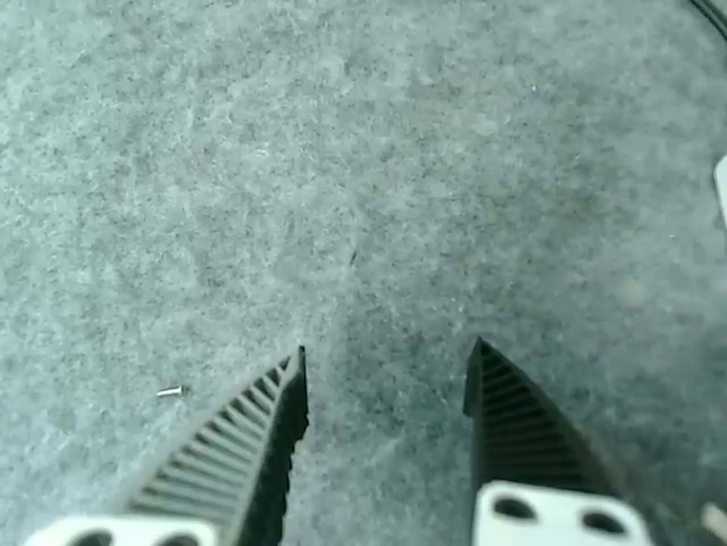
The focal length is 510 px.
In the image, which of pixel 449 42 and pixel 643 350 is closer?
pixel 643 350

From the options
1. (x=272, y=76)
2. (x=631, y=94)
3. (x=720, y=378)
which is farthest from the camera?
(x=272, y=76)

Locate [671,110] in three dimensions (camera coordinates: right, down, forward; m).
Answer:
(0.093, -0.048, 0.154)

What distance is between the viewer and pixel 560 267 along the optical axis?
0.149 metres

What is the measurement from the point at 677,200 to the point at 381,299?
3.53 inches

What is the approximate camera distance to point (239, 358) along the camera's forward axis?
0.515 ft

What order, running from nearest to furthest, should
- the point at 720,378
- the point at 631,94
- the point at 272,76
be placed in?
the point at 720,378
the point at 631,94
the point at 272,76

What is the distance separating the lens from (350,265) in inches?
6.25

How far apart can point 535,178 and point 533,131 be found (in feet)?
0.051

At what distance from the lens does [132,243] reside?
0.172m

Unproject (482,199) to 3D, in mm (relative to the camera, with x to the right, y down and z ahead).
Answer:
(37, -22, 157)

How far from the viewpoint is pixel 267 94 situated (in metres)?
0.177

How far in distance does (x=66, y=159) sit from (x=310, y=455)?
0.134 meters

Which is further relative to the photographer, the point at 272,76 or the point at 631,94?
the point at 272,76

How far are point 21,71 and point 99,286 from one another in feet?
0.317

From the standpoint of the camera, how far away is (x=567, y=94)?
160mm

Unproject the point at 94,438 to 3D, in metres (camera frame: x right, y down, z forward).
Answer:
(-0.081, 0.051, 0.158)

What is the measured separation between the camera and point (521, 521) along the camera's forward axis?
7.3cm

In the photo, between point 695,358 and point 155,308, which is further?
point 155,308

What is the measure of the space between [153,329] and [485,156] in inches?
4.64

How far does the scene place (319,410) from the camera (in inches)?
5.90

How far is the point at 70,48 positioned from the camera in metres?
0.195

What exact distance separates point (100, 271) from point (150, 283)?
0.019 meters
